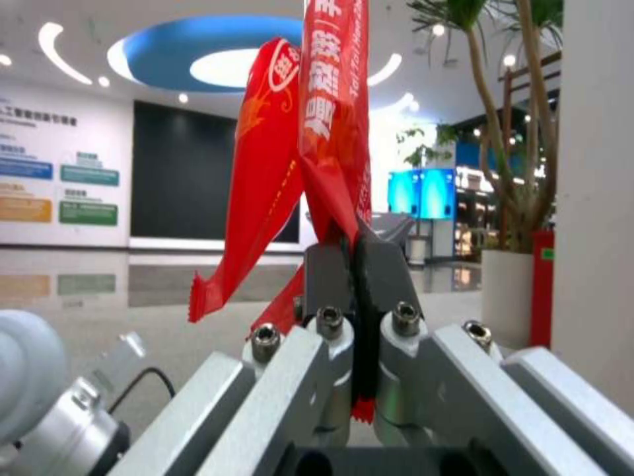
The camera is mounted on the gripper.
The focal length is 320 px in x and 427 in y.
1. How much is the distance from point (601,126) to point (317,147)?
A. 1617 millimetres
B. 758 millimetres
A
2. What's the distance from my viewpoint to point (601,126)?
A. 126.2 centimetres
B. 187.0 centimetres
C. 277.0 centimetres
A
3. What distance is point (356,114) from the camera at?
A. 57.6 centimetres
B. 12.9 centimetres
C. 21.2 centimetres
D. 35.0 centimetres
B
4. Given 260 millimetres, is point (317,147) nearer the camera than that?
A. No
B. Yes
B
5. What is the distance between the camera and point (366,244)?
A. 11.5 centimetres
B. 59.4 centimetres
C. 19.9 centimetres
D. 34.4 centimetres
A
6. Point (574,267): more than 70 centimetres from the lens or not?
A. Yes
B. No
A
